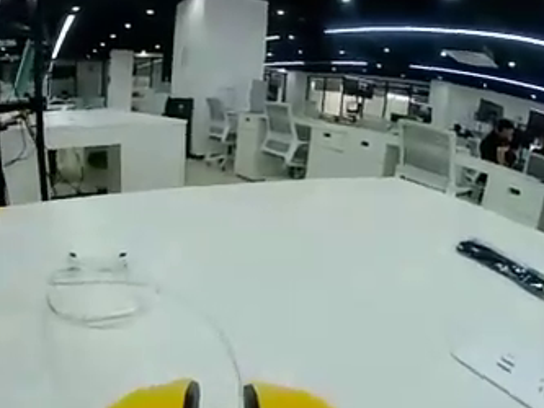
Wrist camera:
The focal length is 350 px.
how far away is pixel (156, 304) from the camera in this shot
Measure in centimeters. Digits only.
22.7
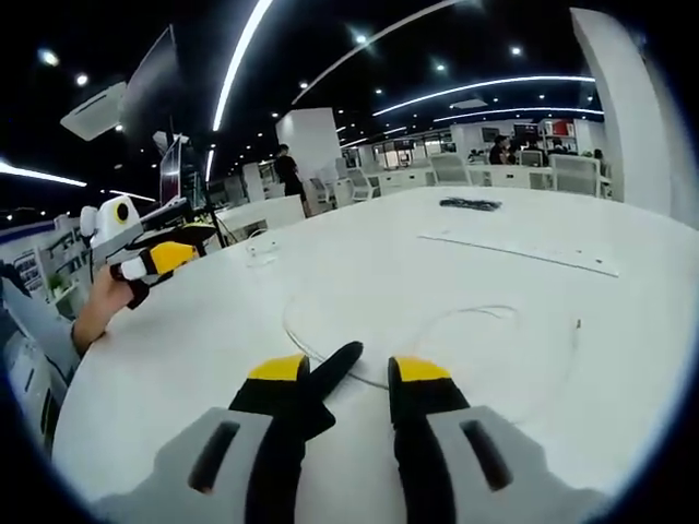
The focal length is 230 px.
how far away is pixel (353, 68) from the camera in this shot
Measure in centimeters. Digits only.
299.9
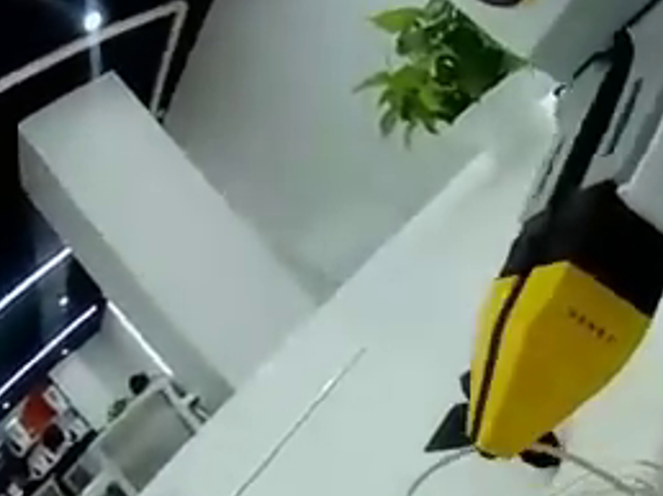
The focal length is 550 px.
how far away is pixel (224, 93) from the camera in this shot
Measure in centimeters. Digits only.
355.7
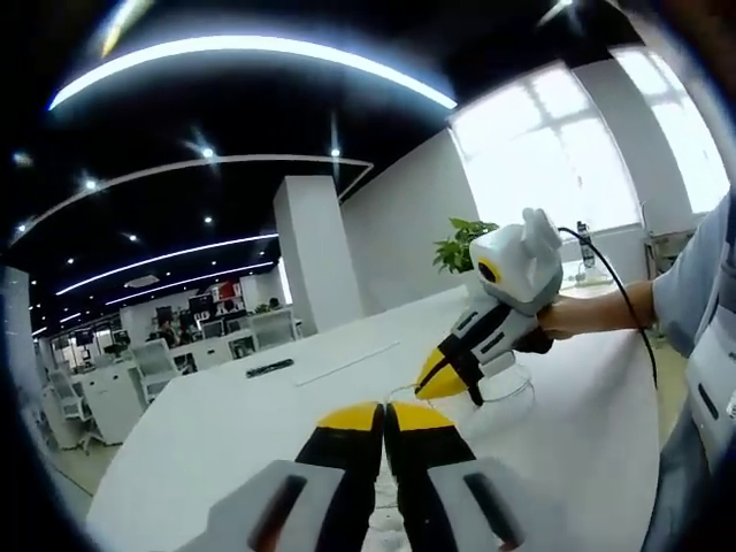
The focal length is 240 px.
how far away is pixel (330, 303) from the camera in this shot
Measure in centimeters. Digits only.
284.5
